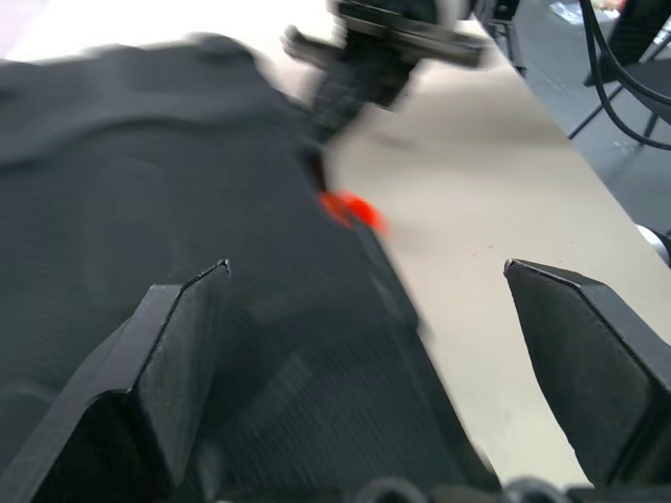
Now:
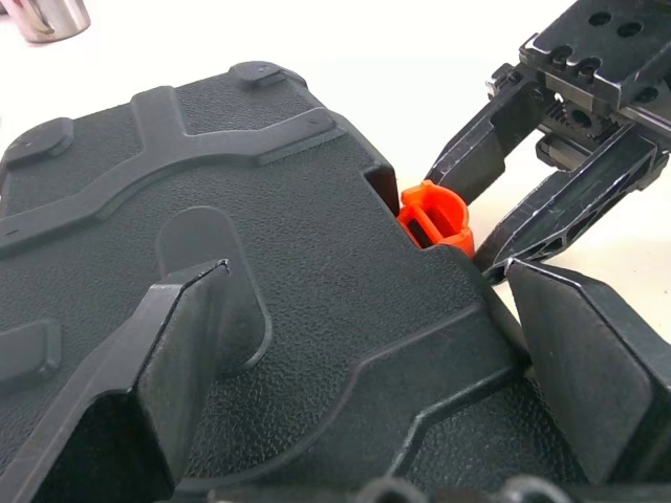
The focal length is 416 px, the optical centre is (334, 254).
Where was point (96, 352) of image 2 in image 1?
on the gripper
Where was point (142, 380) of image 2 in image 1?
on the gripper
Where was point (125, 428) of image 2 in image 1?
on the gripper
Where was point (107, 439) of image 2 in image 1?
on the gripper
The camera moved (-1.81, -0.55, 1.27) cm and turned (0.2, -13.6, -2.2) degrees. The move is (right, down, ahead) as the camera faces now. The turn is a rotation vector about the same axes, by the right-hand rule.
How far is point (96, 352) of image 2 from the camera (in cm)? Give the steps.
Match in image 1: it moves with the camera, so can't triangulate
Estimated depth ≈ 6.4 cm
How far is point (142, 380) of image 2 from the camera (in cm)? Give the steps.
Match in image 1: it moves with the camera, so can't triangulate
Estimated depth ≈ 5.9 cm
